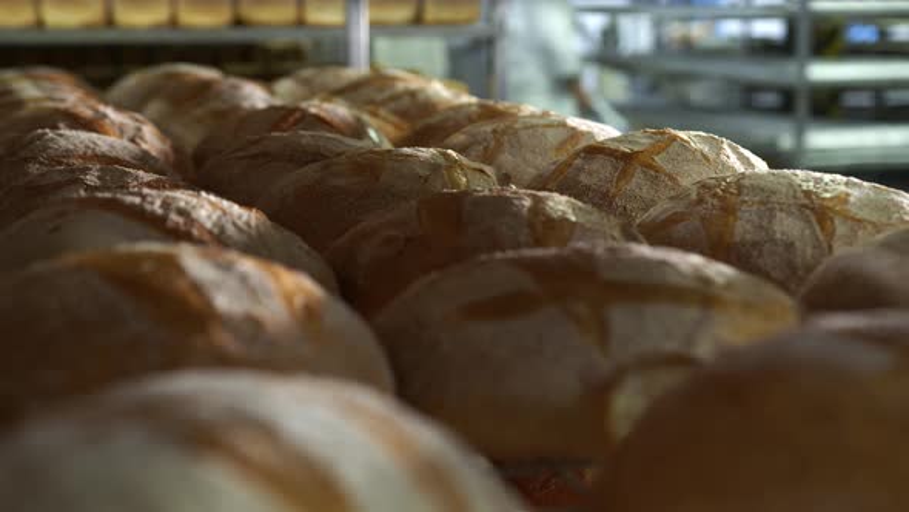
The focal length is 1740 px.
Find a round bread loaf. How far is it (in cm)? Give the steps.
Pixel: (567, 343)
Edges: (395, 370), (792, 303)
Size in pixels = √((792 − 395)² + (370 − 303)²) = 403 px
Actual size ≈ 23.8 cm
Depth = focal length × actual size ÷ size in pixels = 1740 × 23.8 ÷ 403 = 102.8 cm
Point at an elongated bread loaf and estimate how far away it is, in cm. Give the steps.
Pixel: (459, 238)
Edges: (330, 262), (629, 225)
Size in pixels = √((629 − 330)² + (262 − 225)²) = 301 px
Actual size ≈ 21.3 cm
Depth = focal length × actual size ÷ size in pixels = 1740 × 21.3 ÷ 301 = 123.1 cm
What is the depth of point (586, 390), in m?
1.006
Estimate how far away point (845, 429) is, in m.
0.866
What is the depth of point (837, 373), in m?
0.887
